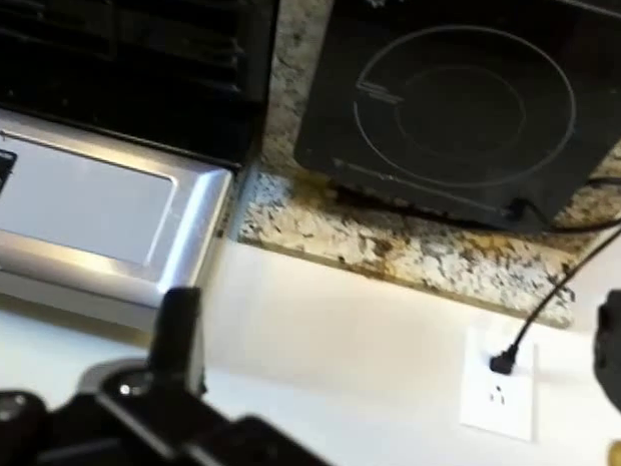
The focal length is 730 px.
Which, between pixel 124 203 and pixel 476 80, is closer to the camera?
pixel 476 80

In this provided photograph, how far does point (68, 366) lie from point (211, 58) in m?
0.370

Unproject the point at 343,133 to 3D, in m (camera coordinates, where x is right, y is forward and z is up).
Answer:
(0.033, 0.784, 0.105)

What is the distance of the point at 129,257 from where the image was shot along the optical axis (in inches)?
28.10

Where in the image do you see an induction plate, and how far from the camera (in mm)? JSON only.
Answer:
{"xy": [482, 83], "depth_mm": 692}

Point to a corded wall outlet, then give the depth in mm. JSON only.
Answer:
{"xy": [498, 394], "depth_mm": 850}

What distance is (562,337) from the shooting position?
0.905 meters

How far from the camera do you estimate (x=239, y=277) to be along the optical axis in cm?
88.8

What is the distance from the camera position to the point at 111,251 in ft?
2.342

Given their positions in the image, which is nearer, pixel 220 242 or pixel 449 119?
pixel 449 119

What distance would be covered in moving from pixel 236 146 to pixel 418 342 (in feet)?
1.023

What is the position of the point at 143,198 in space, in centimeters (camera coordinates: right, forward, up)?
(-17.2, 74.8, 3.5)

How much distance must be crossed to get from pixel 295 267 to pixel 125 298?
261 millimetres

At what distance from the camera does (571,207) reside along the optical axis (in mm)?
888

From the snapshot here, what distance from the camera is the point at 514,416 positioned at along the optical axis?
83.7 centimetres

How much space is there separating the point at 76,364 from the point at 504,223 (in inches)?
19.75

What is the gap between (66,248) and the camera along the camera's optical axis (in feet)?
2.333

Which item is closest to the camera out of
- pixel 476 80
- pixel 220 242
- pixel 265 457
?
pixel 265 457

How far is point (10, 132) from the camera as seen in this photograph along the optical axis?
767mm
